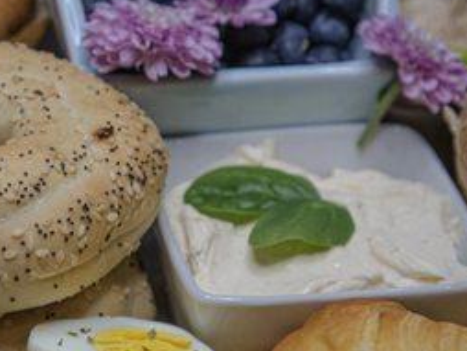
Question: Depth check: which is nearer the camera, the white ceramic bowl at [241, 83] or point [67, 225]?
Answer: That's point [67, 225].

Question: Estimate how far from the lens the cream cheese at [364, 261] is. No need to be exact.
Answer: Depth: 49 cm.

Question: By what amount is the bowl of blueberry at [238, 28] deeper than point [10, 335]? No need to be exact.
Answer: Around 8 cm, I think.

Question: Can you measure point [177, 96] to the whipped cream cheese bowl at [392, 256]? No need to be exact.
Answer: 10 cm or so.

